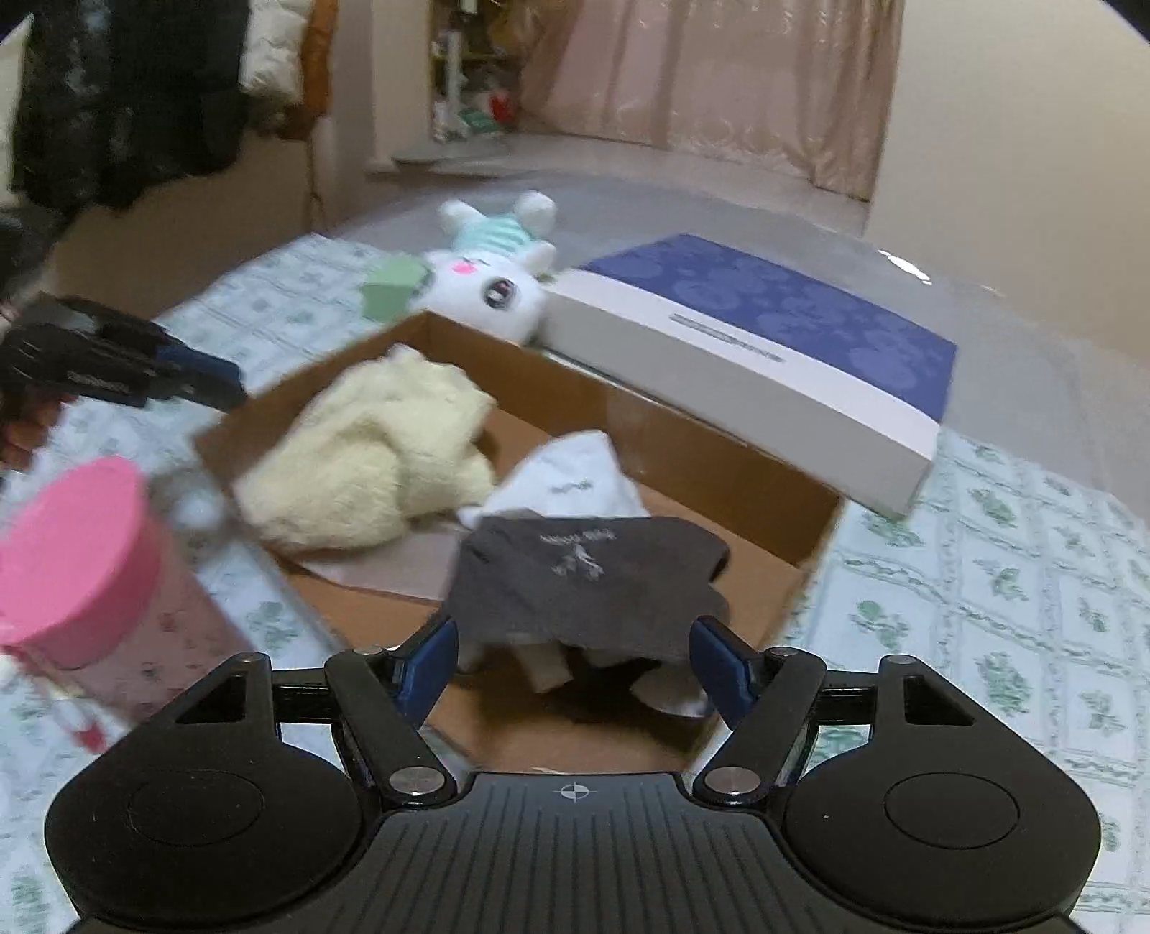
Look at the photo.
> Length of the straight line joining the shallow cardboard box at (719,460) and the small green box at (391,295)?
Approximately 0.386 m
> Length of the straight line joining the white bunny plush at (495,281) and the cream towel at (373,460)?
Approximately 0.205 m
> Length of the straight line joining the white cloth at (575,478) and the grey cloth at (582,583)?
Approximately 0.093 m
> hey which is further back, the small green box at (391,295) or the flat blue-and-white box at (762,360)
The small green box
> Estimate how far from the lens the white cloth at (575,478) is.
Approximately 0.309 m
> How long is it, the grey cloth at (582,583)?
Approximately 0.119 m
